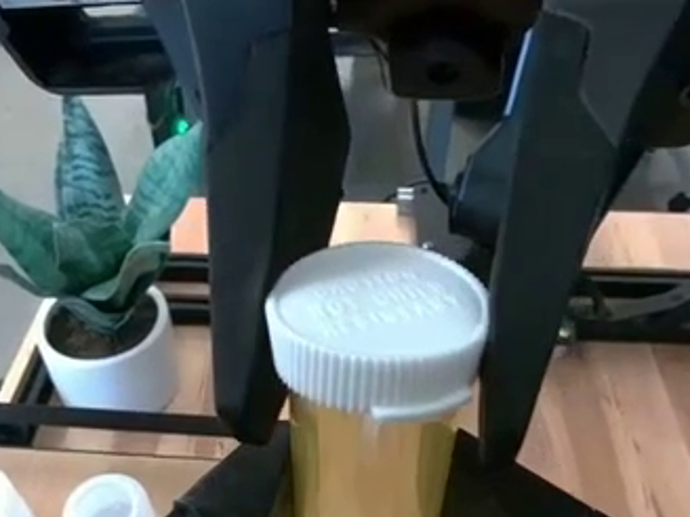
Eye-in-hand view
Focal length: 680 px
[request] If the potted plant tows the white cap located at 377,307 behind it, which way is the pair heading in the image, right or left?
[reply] left
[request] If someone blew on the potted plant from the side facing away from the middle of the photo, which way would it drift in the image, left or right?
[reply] right
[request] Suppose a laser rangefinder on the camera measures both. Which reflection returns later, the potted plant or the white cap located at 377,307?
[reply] the potted plant
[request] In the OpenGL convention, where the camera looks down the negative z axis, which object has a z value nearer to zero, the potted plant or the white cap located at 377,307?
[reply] the white cap
